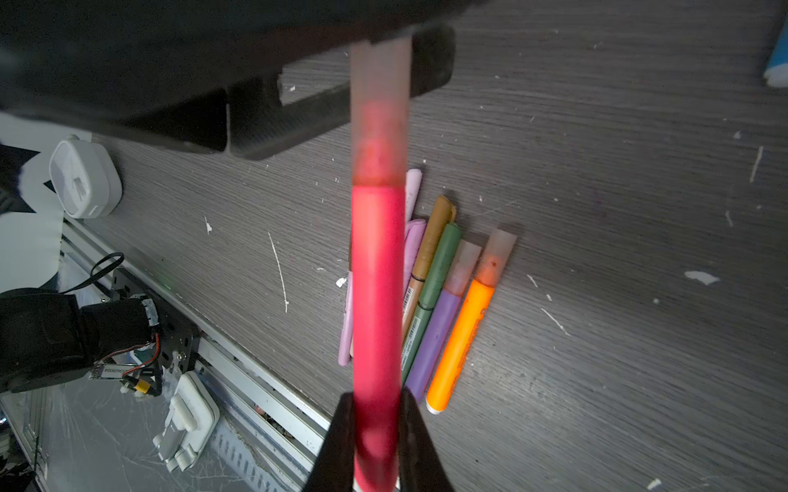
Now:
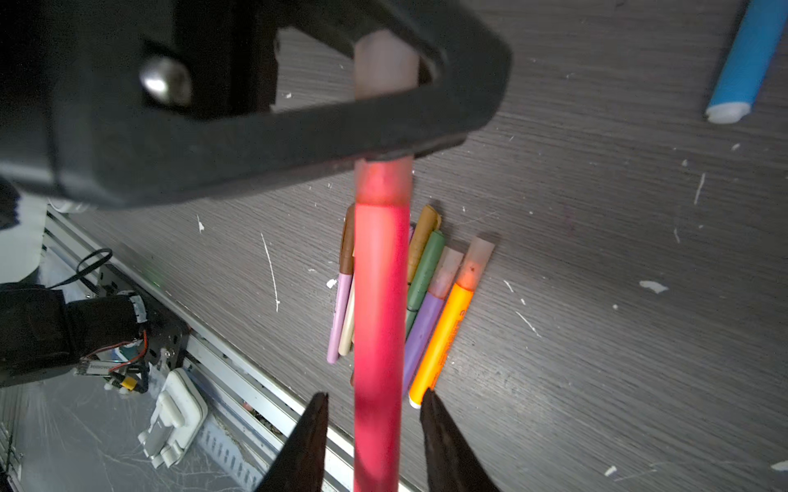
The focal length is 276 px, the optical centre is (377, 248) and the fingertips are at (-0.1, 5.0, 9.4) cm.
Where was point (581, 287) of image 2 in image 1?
[615, 280]
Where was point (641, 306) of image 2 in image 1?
[687, 299]
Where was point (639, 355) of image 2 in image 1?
[686, 355]
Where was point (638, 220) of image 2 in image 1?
[682, 203]
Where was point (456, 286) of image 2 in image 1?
[475, 282]
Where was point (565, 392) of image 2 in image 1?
[599, 397]
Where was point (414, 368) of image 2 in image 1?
[430, 371]
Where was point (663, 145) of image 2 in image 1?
[712, 117]
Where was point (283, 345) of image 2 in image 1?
[293, 347]
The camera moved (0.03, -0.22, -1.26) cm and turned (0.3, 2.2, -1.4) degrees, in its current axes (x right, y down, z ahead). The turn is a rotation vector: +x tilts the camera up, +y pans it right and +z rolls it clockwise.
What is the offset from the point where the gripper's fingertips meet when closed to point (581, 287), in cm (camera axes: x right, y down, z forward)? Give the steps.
Match in image 1: (615, 280)
Lens distortion: small
Without the rotation = (615, 280) rotated by (-0.3, -2.2, 1.4) degrees = (596, 286)
Shift in x = 596 - 581 = 15 px
Pixels from centre = 596 - 377 = 219 px
Depth = (focal length × move right - pixels from centre × move ahead) / shift = (276 × 0.03 - 219 × (-1.26)) / 15 = (8.28 - (-275.94)) / 15 = 284.22 / 15 = 18.9 cm
Right of the camera ≈ 14.0 cm
Down from the camera ≈ 2.5 cm
Offset = (right, down, depth) - fingertips = (14.0, 2.5, 18.9) - (-0.1, 5.0, 9.4) = (14.1, -2.5, 9.5) cm
Between the fingers? no
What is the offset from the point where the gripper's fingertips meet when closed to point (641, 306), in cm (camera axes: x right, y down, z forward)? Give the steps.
Match in image 1: (687, 299)
Lens distortion: small
Without the rotation = (687, 299) rotated by (-0.3, -2.2, 1.4) degrees = (663, 306)
Shift in x = 663 - 641 = 22 px
Pixels from centre = 663 - 377 = 286 px
Depth = (focal length × move right - pixels from centre × move ahead) / shift = (276 × 0.03 - 286 × (-1.26)) / 22 = (8.28 - (-360.36)) / 22 = 368.64 / 22 = 16.8 cm
Right of the camera ≈ 16.1 cm
Down from the camera ≈ 3.3 cm
Offset = (right, down, depth) - fingertips = (16.1, 3.3, 16.8) - (-0.1, 5.0, 9.4) = (16.2, -1.7, 7.4) cm
Between the fingers? no
